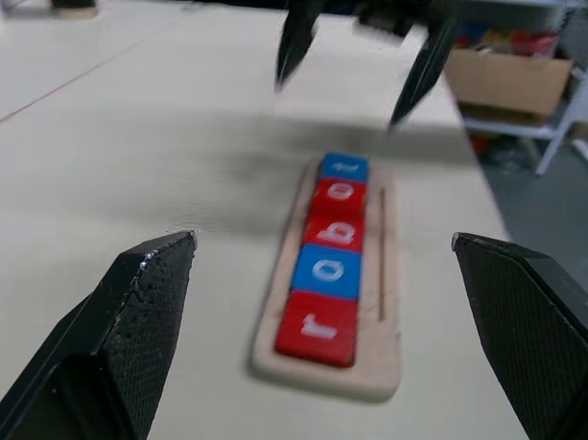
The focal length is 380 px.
Prompt: Please report the distance between the lens and the spot at pixel x=118, y=303.
Response: 6.4 centimeters

Prompt: Out of the spot at pixel x=360, y=373 and the spot at pixel x=399, y=117, which is closer in?
Response: the spot at pixel x=360, y=373

Prompt: the depth at the spot at pixel x=272, y=323?
Response: 16.4 centimeters

Prompt: Looking at this photo, what's the depth of the spot at pixel x=265, y=121?
Response: 32.6 centimeters

Prompt: The spot at pixel x=565, y=370 nearer to the lens than the spot at pixel x=380, y=179?
Response: yes

Prompt: If you stretched a string from the spot at pixel x=265, y=121 straight to the spot at pixel x=399, y=117, how long would it be?
Response: 14.0 centimeters

Prompt: Next, the distance between the spot at pixel x=118, y=303 and the spot at pixel x=360, y=373.
Response: 11.3 centimeters

